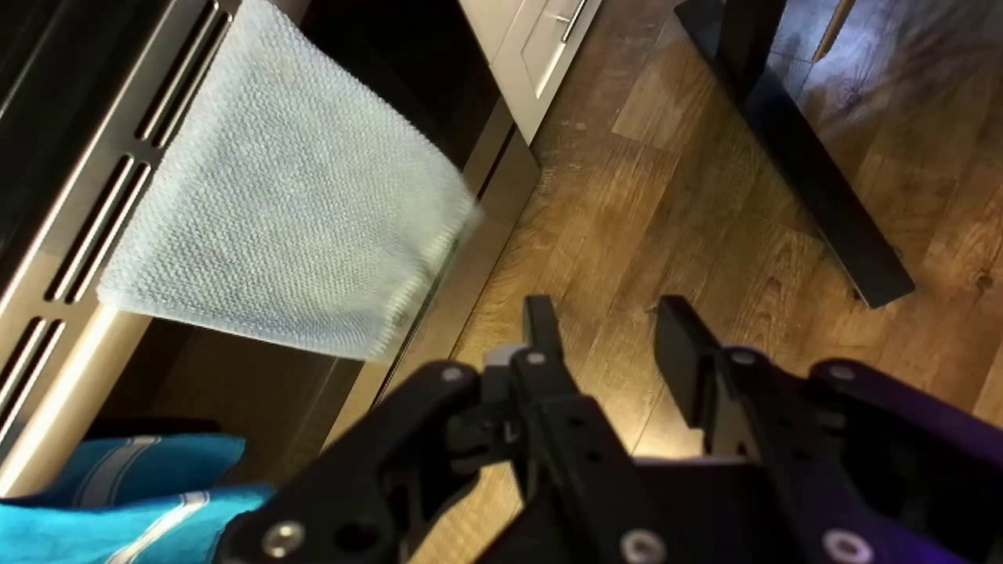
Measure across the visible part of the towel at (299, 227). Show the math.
Actual span ~ 24.9 cm
Edge pixels: (244, 336), (370, 90)
Span in pixels = sqrt((370 - 244)**2 + (336 - 90)**2) = 276 px
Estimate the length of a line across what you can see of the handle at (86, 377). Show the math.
Actual span ~ 13.1 cm
Edge pixels: (15, 496), (125, 312)
Span in pixels = sqrt((125 - 15)**2 + (496 - 312)**2) = 214 px
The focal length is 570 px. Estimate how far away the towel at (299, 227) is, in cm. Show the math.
Distance from the camera = focal length * actual span / span in pixels = 570 * 24.9 / 276 = 51.4 cm
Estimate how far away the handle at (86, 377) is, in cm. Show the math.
Distance from the camera = focal length * actual span / span in pixels = 570 * 13.1 / 214 = 34.9 cm
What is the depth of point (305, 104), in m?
0.452
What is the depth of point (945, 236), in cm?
100.8
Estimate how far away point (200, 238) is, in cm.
39.4
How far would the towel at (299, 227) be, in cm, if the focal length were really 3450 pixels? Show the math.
Distance from the camera = focal length * actual span / span in pixels = 3450 * 24.9 / 276 = 311.2 cm
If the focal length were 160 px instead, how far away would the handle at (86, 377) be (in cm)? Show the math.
Distance from the camera = focal length * actual span / span in pixels = 160 * 13.1 / 214 = 9.8 cm
